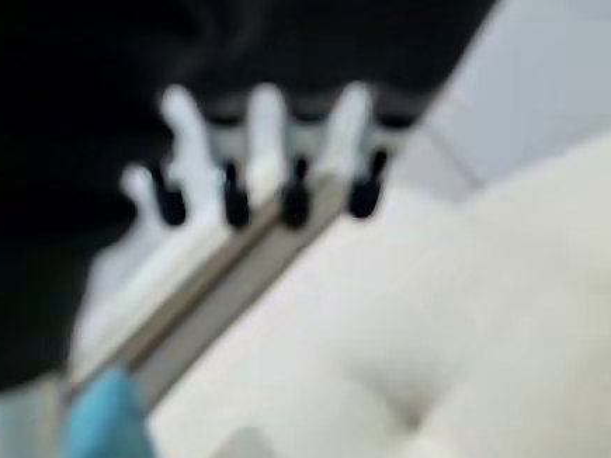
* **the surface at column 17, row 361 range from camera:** 3.0 in
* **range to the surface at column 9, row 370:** 3.0 in
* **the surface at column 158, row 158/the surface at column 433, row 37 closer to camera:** the surface at column 158, row 158
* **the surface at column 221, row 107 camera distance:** 4.4 in
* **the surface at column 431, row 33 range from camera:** 3.4 in
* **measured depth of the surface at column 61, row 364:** 3.4 in
